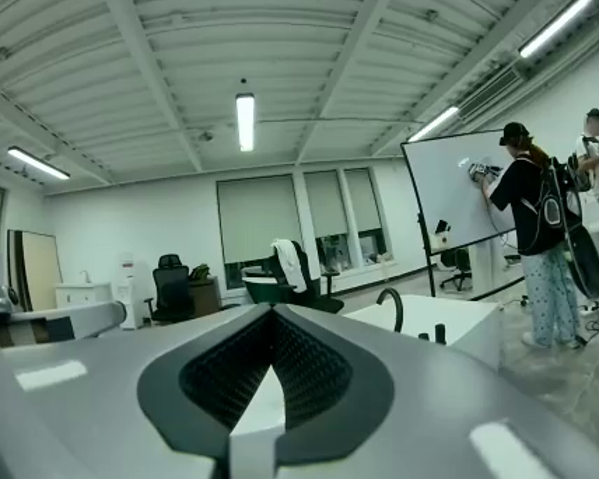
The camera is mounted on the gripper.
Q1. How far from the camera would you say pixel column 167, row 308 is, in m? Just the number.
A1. 2.51

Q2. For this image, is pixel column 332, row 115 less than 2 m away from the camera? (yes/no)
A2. No

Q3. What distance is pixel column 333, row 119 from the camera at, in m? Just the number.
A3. 2.54

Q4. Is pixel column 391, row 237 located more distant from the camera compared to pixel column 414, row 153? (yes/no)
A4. Yes

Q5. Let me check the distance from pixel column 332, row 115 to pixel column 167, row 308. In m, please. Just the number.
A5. 3.59

